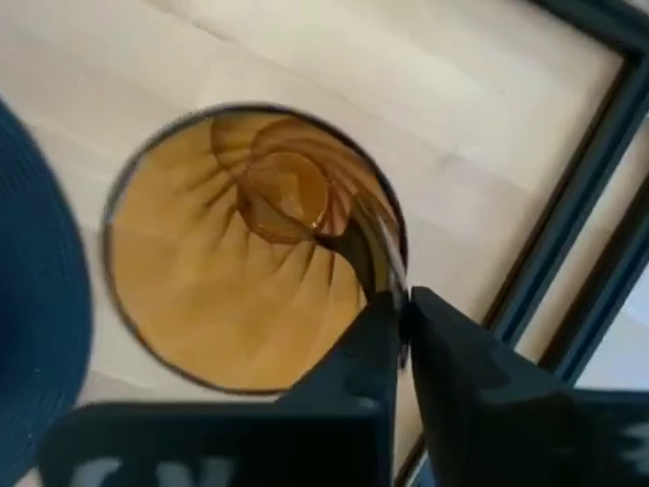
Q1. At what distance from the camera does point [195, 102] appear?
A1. about 27.3 cm

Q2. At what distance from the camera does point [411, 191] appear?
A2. about 28.4 cm

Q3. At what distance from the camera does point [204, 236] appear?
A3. about 28.9 cm

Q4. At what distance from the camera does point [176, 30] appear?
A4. about 26.4 cm

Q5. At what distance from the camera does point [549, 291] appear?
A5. about 29.2 cm

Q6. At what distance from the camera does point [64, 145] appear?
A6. about 27.8 cm

